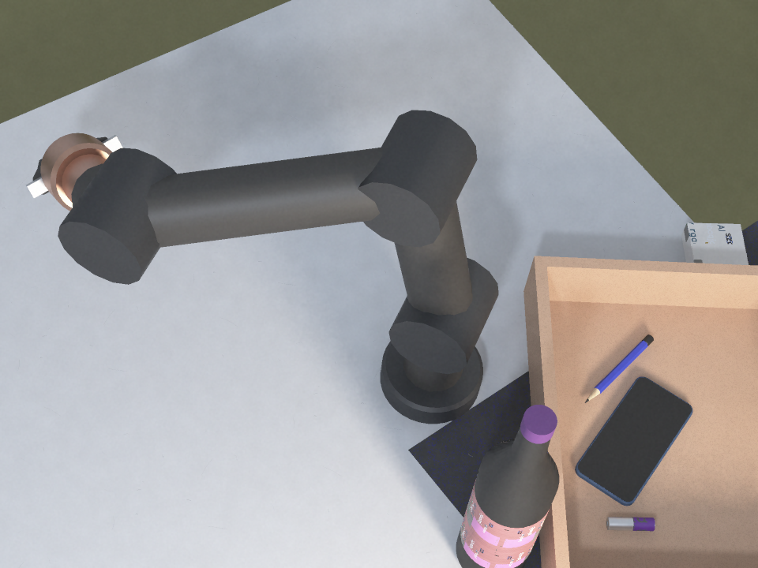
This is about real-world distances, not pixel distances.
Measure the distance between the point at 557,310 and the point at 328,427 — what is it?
31.2 centimetres

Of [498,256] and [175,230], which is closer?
[175,230]

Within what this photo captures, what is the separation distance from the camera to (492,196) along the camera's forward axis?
172.0 centimetres

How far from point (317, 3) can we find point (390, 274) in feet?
1.458

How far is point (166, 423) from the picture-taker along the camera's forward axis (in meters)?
1.519

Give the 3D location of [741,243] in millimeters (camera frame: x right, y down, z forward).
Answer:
(438, -49, 1673)

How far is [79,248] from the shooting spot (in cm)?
127.7

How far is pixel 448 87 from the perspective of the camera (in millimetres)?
1810

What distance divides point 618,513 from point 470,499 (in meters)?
0.219

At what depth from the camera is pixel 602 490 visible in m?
1.503

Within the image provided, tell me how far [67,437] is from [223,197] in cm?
39.6

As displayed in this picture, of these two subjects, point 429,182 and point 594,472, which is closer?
point 429,182

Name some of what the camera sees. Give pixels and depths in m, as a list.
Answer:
- battery [630, 524]: 1.475 m
- bottle [511, 496]: 1.280 m

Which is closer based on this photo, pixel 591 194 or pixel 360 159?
pixel 360 159

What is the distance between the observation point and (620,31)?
3088mm

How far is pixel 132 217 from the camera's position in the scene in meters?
1.248

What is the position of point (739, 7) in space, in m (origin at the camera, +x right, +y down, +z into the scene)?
(0.821, -0.630, 3.157)

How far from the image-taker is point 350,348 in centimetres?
158.7
